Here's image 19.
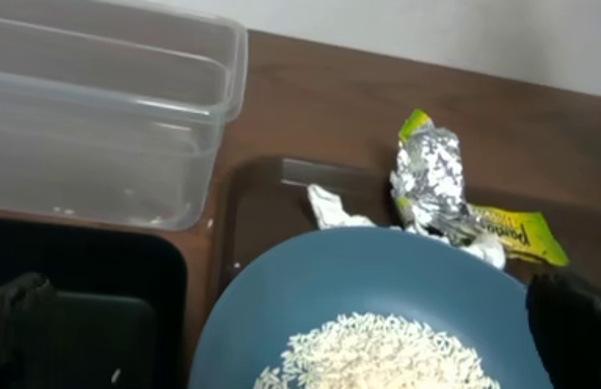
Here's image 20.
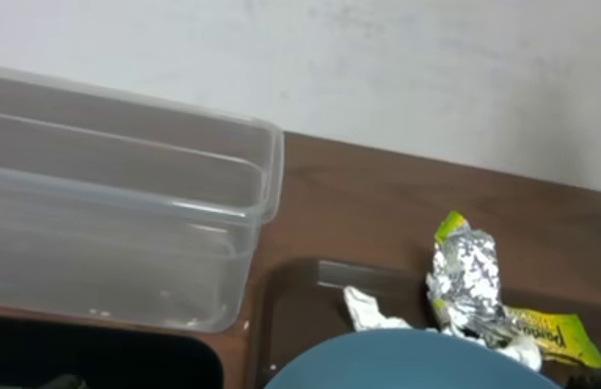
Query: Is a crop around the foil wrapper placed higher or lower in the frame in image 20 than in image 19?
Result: Lower.
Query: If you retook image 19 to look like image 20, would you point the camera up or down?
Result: Up.
